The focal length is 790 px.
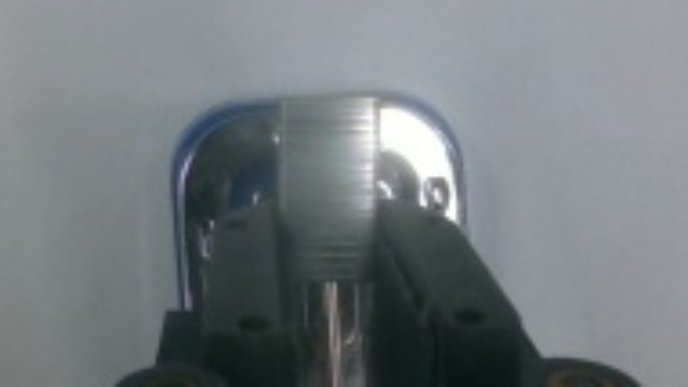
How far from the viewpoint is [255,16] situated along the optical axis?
0.158m

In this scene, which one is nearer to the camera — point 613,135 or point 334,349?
point 334,349

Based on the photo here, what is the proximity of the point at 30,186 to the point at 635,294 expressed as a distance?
123mm

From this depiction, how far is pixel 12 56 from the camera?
0.154 m

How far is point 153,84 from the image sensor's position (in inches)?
6.15

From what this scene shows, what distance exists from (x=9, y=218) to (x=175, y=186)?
0.036 m

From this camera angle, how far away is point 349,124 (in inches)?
4.26

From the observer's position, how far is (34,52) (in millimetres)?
155

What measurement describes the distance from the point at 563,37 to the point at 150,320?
0.100 meters

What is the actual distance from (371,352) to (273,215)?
2.3cm

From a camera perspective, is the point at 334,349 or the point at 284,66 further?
the point at 284,66

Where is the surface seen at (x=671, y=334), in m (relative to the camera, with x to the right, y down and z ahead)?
(0.064, 0.028, 0.162)

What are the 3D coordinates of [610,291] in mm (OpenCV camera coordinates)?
(52, 20, 162)

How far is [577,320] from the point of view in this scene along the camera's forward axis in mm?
161

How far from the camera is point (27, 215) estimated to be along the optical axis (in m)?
0.154

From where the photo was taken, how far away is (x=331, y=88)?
0.159 m

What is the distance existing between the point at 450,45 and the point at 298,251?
0.228 feet

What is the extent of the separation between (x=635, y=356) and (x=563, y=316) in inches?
0.64

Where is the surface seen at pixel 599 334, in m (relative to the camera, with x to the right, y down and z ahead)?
(0.050, 0.028, 0.162)

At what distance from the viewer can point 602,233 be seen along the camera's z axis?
0.162 meters
